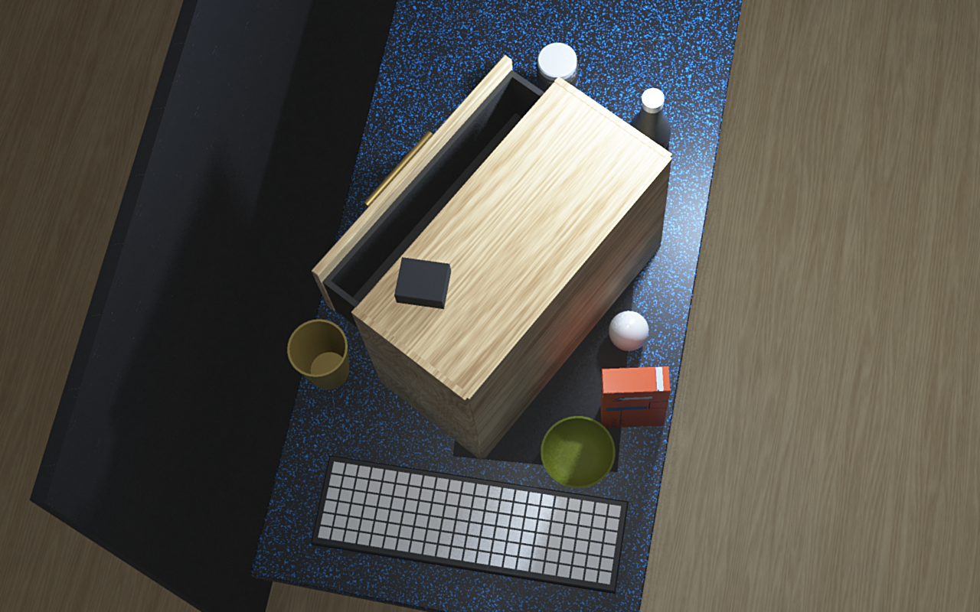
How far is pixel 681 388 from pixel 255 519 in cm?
92.5

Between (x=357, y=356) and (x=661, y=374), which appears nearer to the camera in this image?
(x=661, y=374)

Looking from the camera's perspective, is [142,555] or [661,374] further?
[142,555]

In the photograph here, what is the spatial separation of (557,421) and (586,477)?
3.51 inches

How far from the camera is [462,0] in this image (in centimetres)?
244.9

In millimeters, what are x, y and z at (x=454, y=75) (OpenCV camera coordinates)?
(-56, -366, 2403)

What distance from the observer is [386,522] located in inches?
84.57

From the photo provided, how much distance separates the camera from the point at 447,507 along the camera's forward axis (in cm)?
214.7

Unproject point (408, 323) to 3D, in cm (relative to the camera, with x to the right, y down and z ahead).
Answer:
(-10.4, 2.2, 194.0)

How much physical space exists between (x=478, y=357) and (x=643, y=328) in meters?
0.359

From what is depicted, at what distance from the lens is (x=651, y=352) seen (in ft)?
7.305

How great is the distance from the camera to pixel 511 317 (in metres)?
1.934

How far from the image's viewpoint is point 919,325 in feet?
10.442

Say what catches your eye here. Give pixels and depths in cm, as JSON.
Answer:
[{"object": "ball", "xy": [628, 330], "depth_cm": 217.9}, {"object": "box", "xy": [635, 396], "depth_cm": 204.5}]

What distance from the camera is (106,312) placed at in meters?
1.930

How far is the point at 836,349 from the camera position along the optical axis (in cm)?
317.5

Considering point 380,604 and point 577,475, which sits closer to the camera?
point 577,475

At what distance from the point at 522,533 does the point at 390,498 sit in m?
0.195
